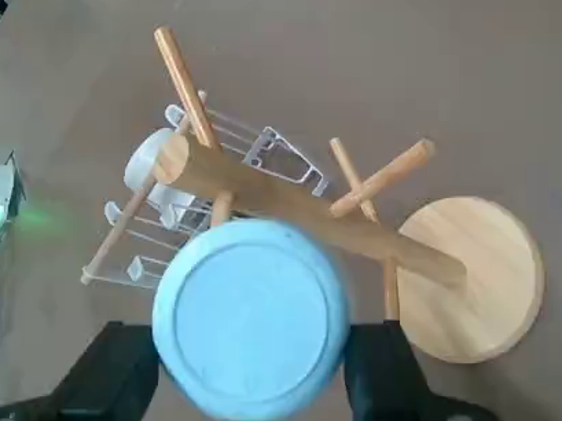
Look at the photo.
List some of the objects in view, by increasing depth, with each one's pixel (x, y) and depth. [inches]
1. wooden mug tree: [463, 279], 18.8 in
2. white dish rack: [169, 218], 22.0 in
3. white cup: [172, 204], 22.4 in

